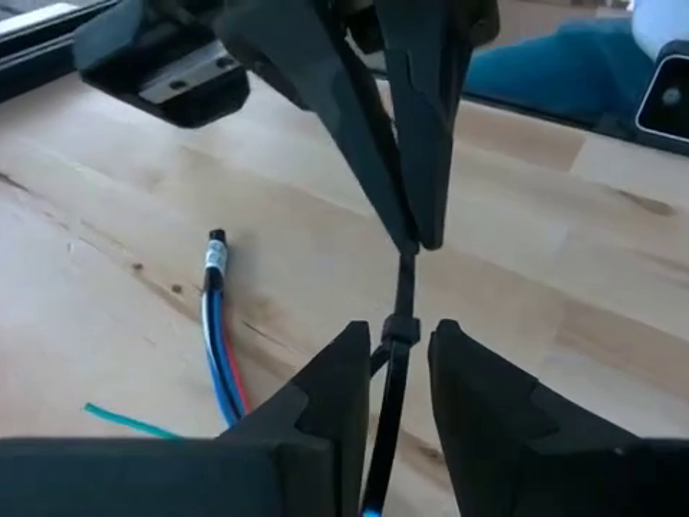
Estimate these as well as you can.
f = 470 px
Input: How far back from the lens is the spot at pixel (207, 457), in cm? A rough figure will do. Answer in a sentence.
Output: From where the picture was taken, the spot at pixel (207, 457) is about 3 cm away.
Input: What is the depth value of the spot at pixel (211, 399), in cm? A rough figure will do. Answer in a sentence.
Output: The depth of the spot at pixel (211, 399) is 17 cm.
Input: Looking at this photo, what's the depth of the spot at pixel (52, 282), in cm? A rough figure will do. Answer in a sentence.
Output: In this image, the depth of the spot at pixel (52, 282) is roughly 22 cm.
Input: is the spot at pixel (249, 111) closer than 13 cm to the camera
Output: No.
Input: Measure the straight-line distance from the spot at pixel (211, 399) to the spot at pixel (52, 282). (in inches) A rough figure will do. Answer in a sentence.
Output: The distance from the spot at pixel (211, 399) to the spot at pixel (52, 282) is 4 in.
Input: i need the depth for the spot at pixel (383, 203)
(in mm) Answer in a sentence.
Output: In this image, the depth of the spot at pixel (383, 203) is roughly 125 mm.
